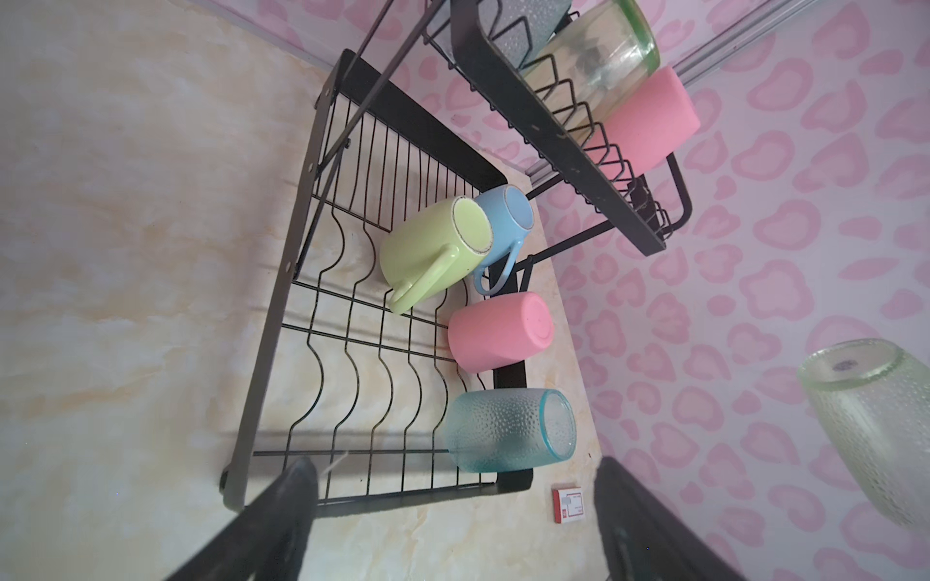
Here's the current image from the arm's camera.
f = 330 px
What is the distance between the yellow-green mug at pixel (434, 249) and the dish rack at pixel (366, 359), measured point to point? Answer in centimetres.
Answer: 12.1 cm
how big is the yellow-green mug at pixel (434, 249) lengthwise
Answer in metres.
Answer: 0.121 m
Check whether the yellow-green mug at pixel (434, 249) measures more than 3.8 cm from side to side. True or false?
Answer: True
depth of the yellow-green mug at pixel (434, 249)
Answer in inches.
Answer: 12.0 in
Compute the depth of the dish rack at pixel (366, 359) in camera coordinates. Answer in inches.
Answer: 12.5 in
